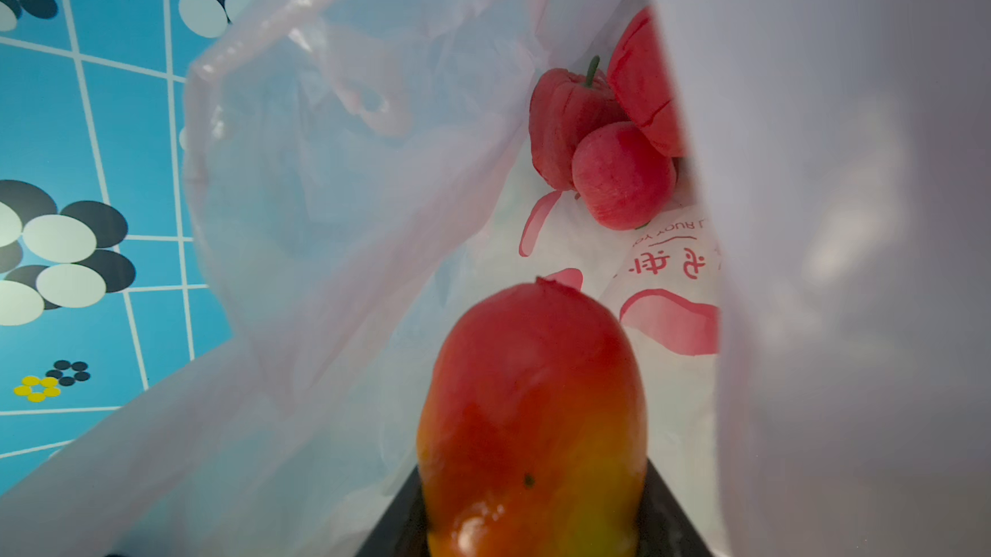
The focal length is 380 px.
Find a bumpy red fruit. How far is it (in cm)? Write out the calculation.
Position in the image: (625, 178)
Edge pixels: (581, 141), (658, 213)
Span in pixels = √((658 - 581)² + (213 - 141)²) = 105 px
True span ≈ 5.8 cm
Distance from the camera = focal length · true span / span in pixels = 380 · 5.8 / 105 = 21.0 cm
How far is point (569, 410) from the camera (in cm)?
7.1
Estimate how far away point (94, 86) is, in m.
0.345
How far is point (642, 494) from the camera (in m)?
0.077
